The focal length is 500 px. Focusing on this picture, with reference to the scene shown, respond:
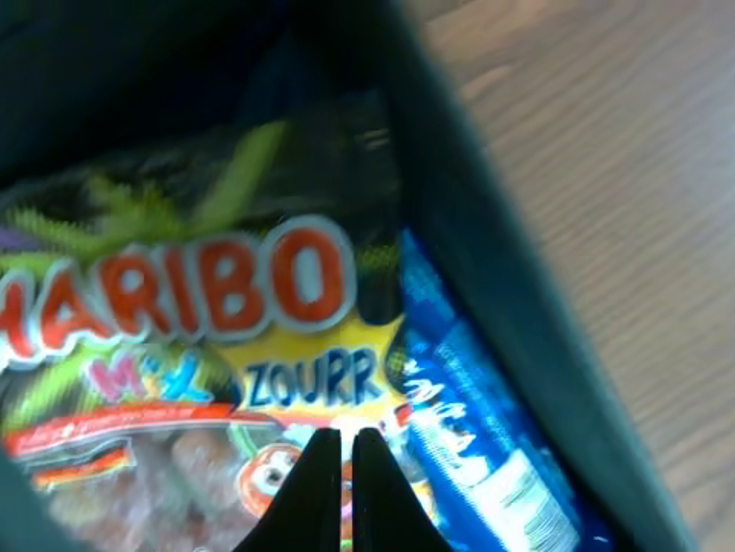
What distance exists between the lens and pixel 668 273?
0.597 ft

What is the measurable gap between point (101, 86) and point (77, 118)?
0.012 m

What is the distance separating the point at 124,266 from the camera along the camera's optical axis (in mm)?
113

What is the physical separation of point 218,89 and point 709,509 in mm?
245

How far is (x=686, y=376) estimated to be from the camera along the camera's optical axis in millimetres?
192

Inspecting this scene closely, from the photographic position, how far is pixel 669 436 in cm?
19.6

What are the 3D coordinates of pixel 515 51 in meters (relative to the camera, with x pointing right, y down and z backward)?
(0.046, -0.070, -0.156)

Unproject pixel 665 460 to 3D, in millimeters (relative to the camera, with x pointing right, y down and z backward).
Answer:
(116, 72, -198)

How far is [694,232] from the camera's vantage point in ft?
0.593

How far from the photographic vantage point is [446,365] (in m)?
0.132

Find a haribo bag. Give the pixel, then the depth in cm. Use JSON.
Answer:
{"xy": [189, 331], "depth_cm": 11.6}

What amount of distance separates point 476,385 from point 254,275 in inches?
2.66

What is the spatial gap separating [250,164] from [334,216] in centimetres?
2.1

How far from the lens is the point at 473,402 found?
137 mm

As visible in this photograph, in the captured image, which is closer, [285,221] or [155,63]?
[285,221]

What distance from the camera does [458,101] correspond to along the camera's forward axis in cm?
15.6

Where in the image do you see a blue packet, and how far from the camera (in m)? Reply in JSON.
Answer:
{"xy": [472, 445], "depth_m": 0.138}

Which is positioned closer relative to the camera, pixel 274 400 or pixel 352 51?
pixel 274 400

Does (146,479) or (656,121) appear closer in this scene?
(146,479)
